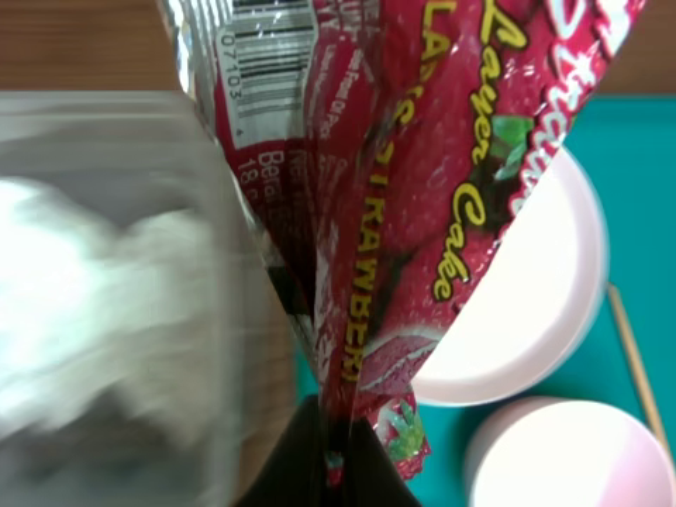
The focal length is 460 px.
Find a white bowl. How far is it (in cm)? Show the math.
Position in the image: (521, 324)
Edge pixels: (469, 404), (597, 202)
Apparent span = sqrt((597 - 469)^2 + (404 - 202)^2) = 239 px
Actual span ≈ 15.0 cm
Distance from the camera = focal length * actual span / apparent span = 460 * 15.0 / 239 = 28.9 cm
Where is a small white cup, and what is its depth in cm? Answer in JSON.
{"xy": [565, 452], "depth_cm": 29.6}
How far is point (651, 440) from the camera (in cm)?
25.2
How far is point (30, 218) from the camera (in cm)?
25.0
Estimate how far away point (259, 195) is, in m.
0.106
